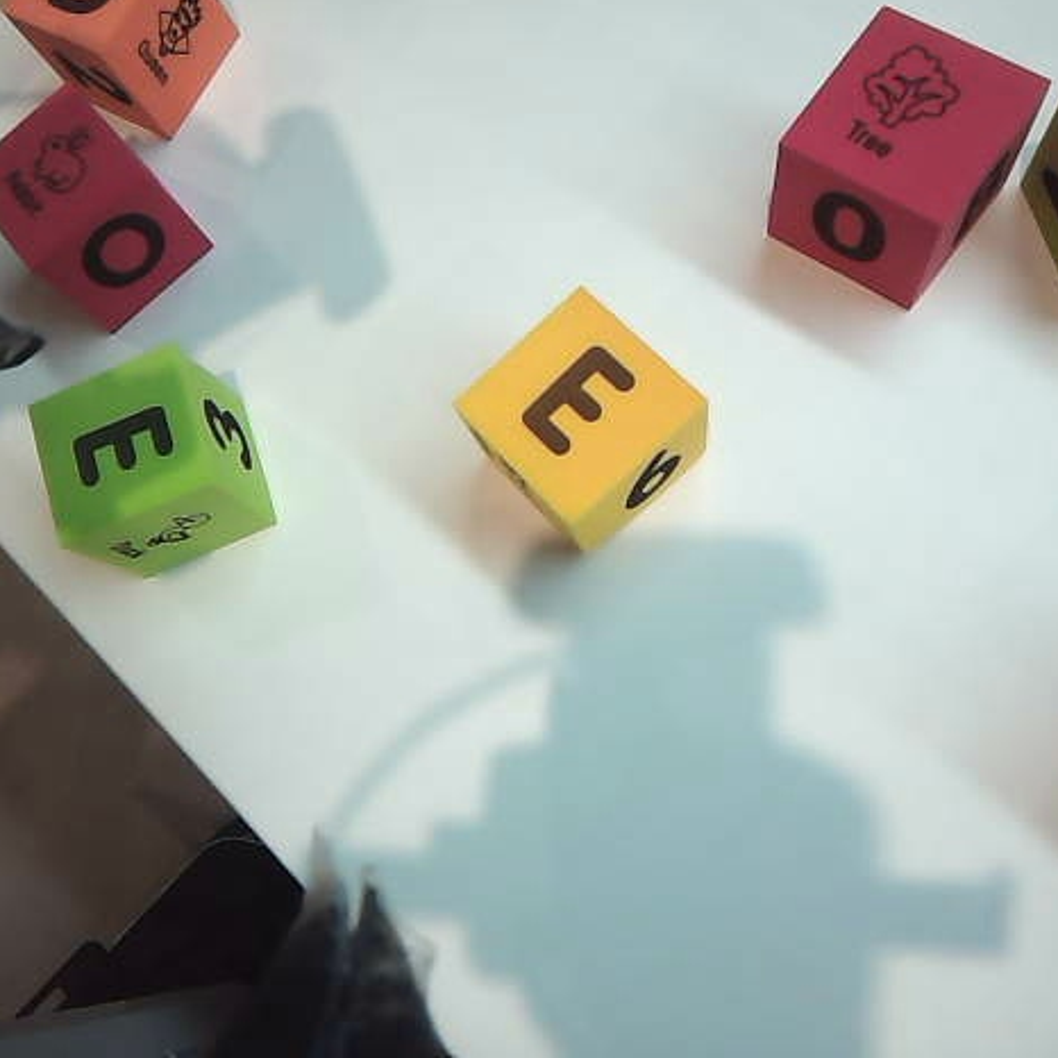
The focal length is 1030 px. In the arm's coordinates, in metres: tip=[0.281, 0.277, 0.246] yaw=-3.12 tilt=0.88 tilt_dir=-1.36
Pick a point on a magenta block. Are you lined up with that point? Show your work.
Magenta block: pixel (87, 210)
Where the gripper would land if lowered straight down: (589, 864)
Gap right in the picture ≈ -0.152 m
Gap up in the picture ≈ 0.200 m
Picture right, in the arm's axes = (cos(yaw), sin(yaw)) = (cos(-3.12), sin(-3.12)) = (-1.000, -0.022)
Picture up, in the arm's axes = (-sin(yaw), cos(yaw)) = (0.022, -1.000)
Move = gap right * picture right + gap up * picture up = -0.152 * (-1.000, -0.022) + 0.200 * (0.022, -1.000) = (0.156, -0.197) m
Goal = tip + move = (0.281, 0.277) + (0.156, -0.197) = (0.437, 0.080) m
Distance to move = sqrt(0.156^2 + (-0.197)^2) = 0.251 m
Lined up (within 0.02 m)? 0.251 >= 0.02, so no
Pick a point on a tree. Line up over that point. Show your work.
Tree: pixel (904, 153)
Where the gripper would land if lowered straight down: (589, 864)
Gap right in the picture ≈ 0.095 m
Gap up in the picture ≈ 0.183 m
Picture right, in the arm's axes = (cos(yaw), sin(yaw)) = (cos(-3.12), sin(-3.12)) = (-1.000, -0.022)
Picture up, in the arm's axes = (-sin(yaw), cos(yaw)) = (0.022, -1.000)
Move = gap right * picture right + gap up * picture up = 0.095 * (-1.000, -0.022) + 0.183 * (0.022, -1.000) = (-0.091, -0.185) m
Goal = tip + move = (0.281, 0.277) + (-0.091, -0.185) = (0.190, 0.092) m
Distance to move = sqrt((-0.091)^2 + (-0.185)^2) = 0.206 m
Lined up before moving (within 0.02 m)? 0.206 >= 0.02, so no
